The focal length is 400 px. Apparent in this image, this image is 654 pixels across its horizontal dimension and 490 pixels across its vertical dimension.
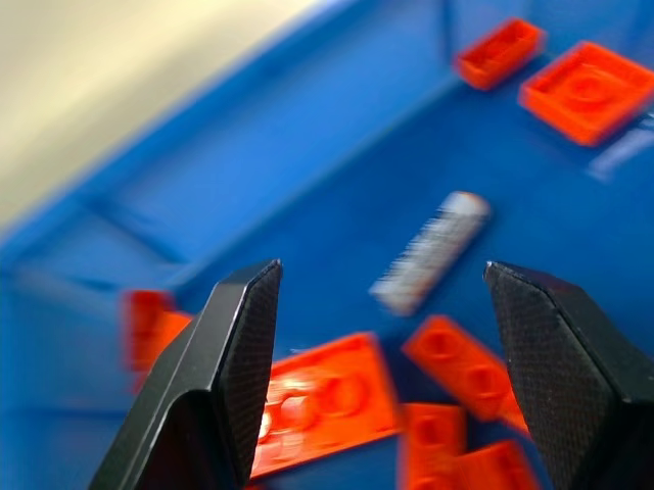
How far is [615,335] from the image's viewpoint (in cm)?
6.5

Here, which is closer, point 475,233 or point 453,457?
point 453,457

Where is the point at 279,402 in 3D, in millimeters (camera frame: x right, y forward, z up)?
(-13, 127, -50)

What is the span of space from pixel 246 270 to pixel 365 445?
2.70 inches

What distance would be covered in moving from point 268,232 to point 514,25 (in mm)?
134

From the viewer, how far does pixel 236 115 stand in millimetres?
144

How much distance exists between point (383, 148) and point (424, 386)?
0.317ft

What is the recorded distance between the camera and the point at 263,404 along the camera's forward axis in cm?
8.0

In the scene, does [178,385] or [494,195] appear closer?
[178,385]

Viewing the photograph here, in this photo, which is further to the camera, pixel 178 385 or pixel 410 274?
pixel 410 274

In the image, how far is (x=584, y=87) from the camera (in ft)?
0.484

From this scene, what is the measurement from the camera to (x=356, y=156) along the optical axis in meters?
0.173

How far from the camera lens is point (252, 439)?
73 mm

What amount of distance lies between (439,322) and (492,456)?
4.0cm

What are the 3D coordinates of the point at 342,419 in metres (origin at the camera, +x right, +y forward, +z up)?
(0.006, 0.120, -0.052)

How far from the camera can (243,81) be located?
5.39 inches

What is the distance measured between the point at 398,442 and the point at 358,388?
0.063ft

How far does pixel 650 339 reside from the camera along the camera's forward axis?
115mm

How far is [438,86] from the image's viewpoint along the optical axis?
174mm

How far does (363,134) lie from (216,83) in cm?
6.7

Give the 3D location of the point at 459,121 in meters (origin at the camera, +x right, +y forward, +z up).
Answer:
(0.057, 0.166, 0.051)

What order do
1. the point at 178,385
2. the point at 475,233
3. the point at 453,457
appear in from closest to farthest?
the point at 178,385, the point at 453,457, the point at 475,233

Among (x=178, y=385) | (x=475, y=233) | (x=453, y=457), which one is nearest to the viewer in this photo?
(x=178, y=385)
